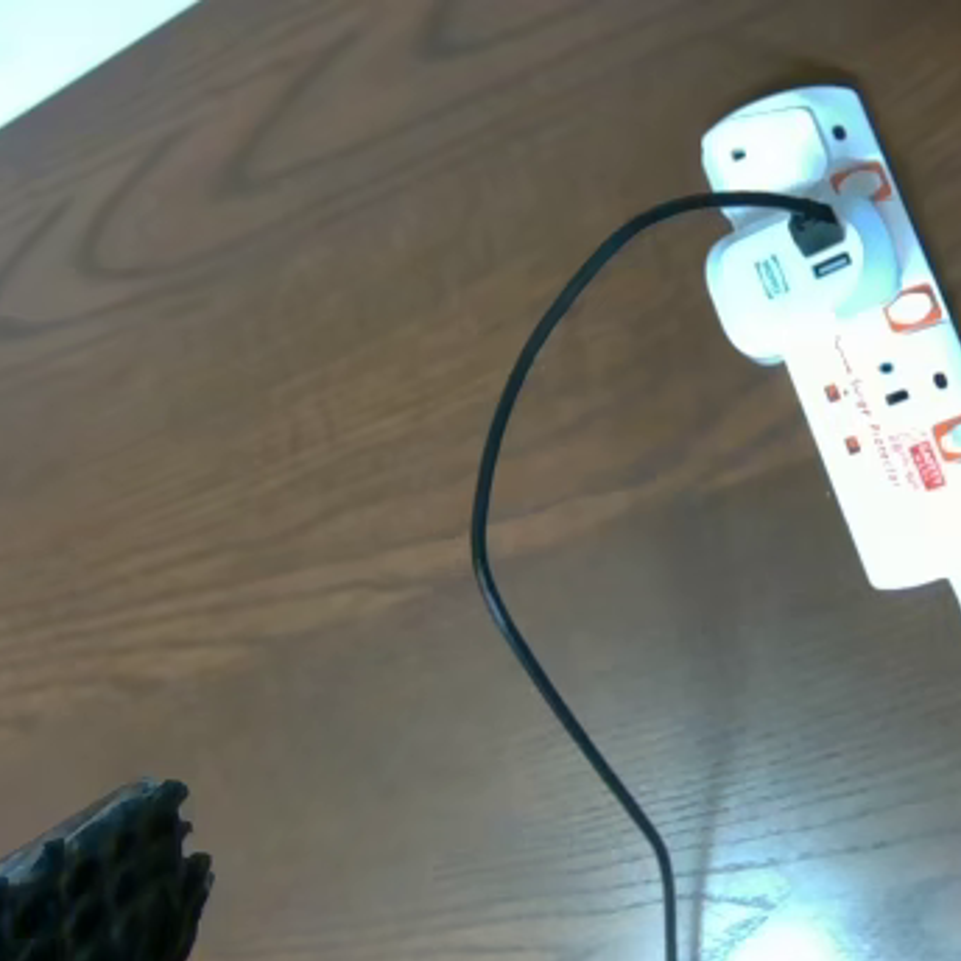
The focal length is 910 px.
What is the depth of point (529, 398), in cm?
43.1
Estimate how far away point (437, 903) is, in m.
0.44
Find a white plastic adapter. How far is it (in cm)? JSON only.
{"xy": [825, 317], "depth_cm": 33.3}
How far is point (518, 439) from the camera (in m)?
0.43
